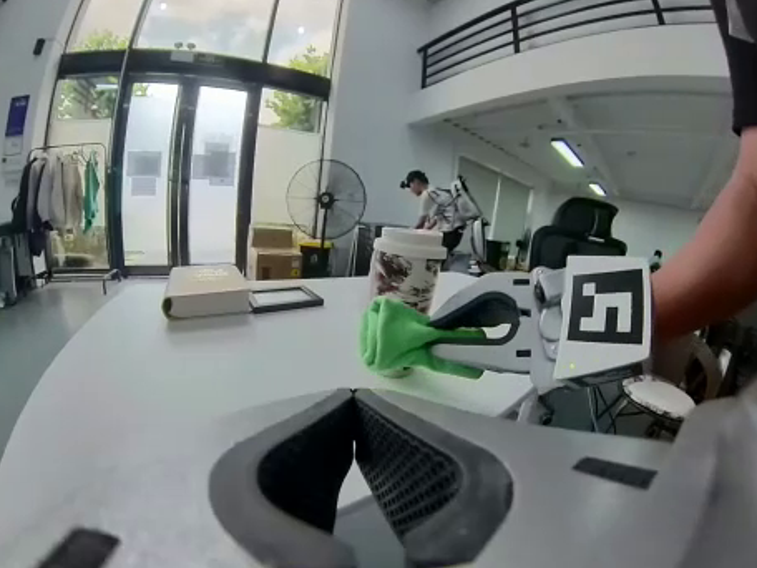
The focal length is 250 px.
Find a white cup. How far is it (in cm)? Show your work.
Position in the image: (407, 258)
Edges: (372, 255), (437, 274)
Apparent size = √((437 − 372)² + (274 − 255)²) = 68 px
True size ≈ 8.0 cm
Depth = focal length × true size ÷ apparent size = 250 × 8.0 ÷ 68 = 29.4 cm
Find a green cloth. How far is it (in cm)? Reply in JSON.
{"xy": [395, 332], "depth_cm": 23.5}
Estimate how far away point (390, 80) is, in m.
3.086
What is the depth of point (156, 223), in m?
2.469
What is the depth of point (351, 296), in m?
0.614
